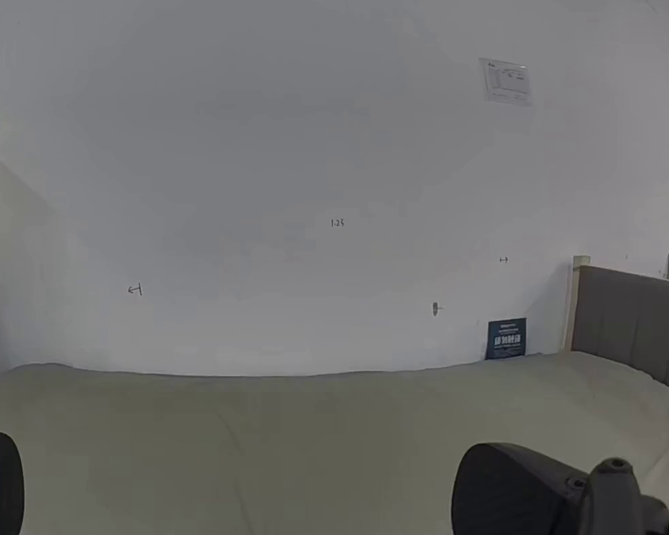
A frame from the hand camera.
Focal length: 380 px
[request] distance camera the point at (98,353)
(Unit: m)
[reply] About 1.077 metres.
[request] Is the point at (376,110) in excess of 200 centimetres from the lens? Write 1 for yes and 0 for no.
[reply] 0
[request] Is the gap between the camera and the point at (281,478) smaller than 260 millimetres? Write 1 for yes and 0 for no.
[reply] 0
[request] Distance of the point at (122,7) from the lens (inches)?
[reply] The depth is 37.5 inches.
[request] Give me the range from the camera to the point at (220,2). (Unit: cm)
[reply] Depth: 102.1 centimetres.
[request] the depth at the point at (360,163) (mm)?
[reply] It's about 1171 millimetres away.
